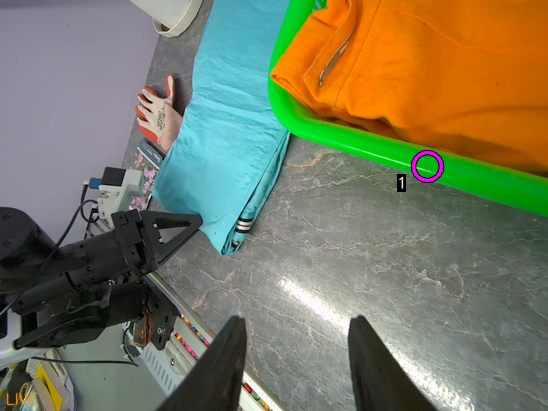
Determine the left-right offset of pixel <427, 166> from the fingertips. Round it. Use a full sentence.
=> Laterally, pixel <427, 166> lies away from the gripper tips by 3 inches to the right.
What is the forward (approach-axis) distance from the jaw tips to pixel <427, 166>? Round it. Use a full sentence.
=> Only counting the approach direction, pixel <427, 166> is forward of the fingertip plane by 3 inches.
